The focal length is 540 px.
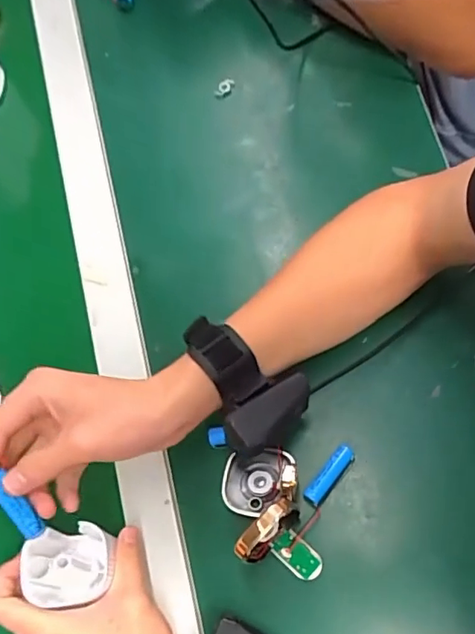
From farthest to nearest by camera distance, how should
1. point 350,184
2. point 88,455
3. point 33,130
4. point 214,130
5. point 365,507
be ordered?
point 33,130 → point 214,130 → point 350,184 → point 365,507 → point 88,455

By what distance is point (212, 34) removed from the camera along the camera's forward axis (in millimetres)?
635

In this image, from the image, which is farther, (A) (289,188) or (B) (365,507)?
(A) (289,188)

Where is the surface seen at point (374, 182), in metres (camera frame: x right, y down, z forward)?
(0.130, -0.116, 0.536)

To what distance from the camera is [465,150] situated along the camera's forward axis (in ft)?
2.40

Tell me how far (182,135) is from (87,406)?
1.056ft

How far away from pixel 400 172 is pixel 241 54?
0.653 ft

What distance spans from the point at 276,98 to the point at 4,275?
1.073ft

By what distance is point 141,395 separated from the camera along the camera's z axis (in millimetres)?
359

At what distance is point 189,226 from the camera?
540 mm

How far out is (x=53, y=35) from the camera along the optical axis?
0.69m

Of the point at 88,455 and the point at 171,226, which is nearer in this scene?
the point at 88,455

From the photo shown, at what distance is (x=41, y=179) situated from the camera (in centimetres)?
67.0

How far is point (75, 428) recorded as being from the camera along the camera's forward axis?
34.3 centimetres

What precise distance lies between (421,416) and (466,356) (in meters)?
0.07

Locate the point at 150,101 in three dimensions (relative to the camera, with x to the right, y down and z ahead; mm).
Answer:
(-74, -187, 611)

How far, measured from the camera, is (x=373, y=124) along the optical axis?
0.56 meters

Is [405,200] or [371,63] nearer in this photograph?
[405,200]

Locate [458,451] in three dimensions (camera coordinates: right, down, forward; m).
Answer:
(0.171, 0.101, 0.386)

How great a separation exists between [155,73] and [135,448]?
41.3 cm

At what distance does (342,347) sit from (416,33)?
0.998 ft

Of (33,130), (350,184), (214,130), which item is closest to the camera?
(350,184)

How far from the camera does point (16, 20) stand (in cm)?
72.2
